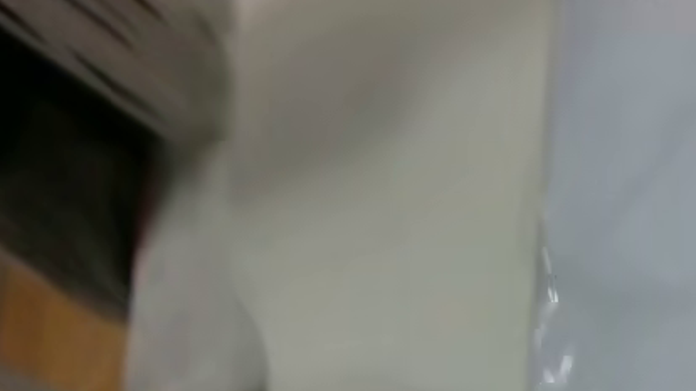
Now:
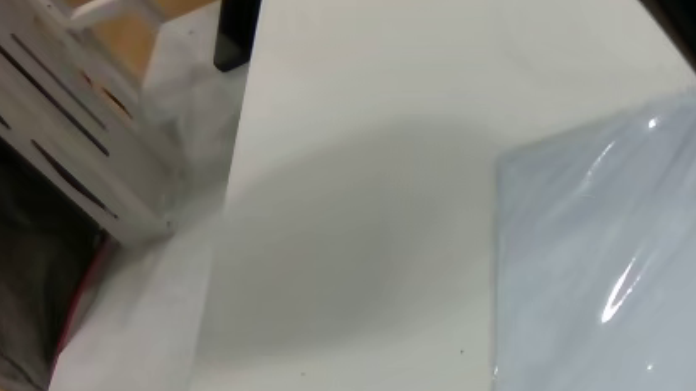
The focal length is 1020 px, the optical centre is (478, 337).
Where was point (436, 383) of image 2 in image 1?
[452, 181]
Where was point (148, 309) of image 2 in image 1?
[210, 205]
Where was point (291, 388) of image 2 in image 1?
[324, 214]
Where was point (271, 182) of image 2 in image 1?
[281, 30]
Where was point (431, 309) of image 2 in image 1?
[440, 115]
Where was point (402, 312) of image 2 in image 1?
[414, 124]
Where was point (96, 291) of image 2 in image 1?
[160, 196]
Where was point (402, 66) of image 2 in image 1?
out of view
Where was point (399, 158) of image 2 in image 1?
out of view
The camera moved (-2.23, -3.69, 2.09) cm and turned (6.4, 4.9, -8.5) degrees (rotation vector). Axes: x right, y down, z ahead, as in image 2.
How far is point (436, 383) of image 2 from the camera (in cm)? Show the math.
Match in image 1: (452, 181)
Lens distortion: small
Without the rotation = (452, 181) rotated by (-6.4, -4.9, 8.5) degrees = (380, 287)
Shift in y = 287 - 383 = -96 px
Pixels from centre = 287 - 337 = -50 px
Depth = (focal length * move down - pixels from centre * move ahead) / shift = (1020 * (-3.69) - (-50) * 2.09) / (-96) = (-3763.8 - (-104.5)) / (-96) = -3659.3 / (-96) = 38.1 cm
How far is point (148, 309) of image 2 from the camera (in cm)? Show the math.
Match in image 1: (210, 205)
Lens distortion: small
Without the rotation = (210, 205) rotated by (-6.4, -4.9, 8.5) degrees = (133, 272)
Shift in y = 272 - 309 = -37 px
Pixels from centre = 272 - 337 = -65 px
Depth = (focal length * move down - pixels from centre * move ahead) / shift = (1020 * (-3.69) - (-65) * 2.09) / (-37) = (-3763.8 - (-135.85)) / (-37) = -3627.95 / (-37) = 98.1 cm
